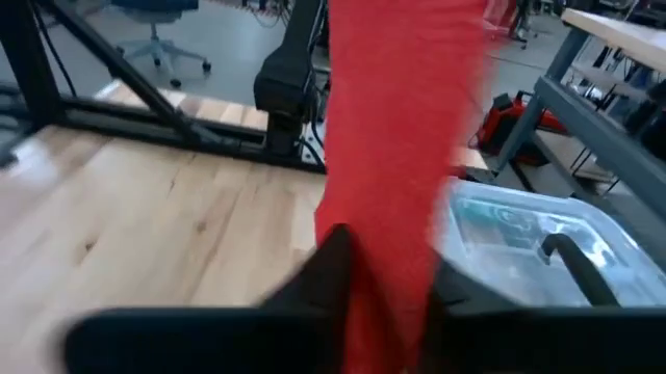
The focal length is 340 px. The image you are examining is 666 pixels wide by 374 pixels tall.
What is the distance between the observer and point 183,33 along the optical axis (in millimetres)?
3160

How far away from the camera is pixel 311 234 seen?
0.45 meters

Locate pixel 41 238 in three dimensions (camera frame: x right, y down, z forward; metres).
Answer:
(-0.322, 0.060, 0.366)

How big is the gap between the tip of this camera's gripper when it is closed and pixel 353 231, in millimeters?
14

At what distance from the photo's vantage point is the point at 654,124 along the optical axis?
1398mm

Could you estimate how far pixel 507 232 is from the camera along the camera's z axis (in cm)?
30.1

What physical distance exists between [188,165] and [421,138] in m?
0.49

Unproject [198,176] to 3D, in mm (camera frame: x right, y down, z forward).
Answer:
(-198, -12, 496)

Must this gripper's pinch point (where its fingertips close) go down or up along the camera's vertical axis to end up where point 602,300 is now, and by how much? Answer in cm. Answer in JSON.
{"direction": "down", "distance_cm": 5.4}

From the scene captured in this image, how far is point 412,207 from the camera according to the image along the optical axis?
7.9 cm

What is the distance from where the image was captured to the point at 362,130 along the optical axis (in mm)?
94

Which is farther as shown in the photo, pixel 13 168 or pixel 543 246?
pixel 13 168

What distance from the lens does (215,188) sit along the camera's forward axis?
483 millimetres

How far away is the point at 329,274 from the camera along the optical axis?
0.07m

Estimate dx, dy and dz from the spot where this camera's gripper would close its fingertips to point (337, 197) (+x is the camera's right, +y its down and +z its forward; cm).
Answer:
(-0.9, -1.4, 0.0)

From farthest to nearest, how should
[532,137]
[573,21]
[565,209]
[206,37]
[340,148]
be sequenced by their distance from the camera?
[206,37]
[532,137]
[573,21]
[565,209]
[340,148]

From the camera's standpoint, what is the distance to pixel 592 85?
1.48 meters

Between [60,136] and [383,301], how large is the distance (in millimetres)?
606

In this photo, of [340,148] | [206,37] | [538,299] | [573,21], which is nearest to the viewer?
[340,148]

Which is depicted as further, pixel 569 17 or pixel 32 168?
pixel 569 17

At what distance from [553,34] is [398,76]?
20.541 feet

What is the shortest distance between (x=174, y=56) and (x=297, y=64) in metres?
2.72

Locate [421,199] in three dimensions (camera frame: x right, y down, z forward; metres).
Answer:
(0.021, 0.004, 0.078)

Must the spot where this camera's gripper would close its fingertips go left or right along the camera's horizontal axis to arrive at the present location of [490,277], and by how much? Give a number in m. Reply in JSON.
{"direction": "right", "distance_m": 0.116}

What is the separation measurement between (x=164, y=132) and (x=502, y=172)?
2.22 meters

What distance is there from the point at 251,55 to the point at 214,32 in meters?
0.63

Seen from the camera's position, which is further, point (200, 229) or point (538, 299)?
point (200, 229)
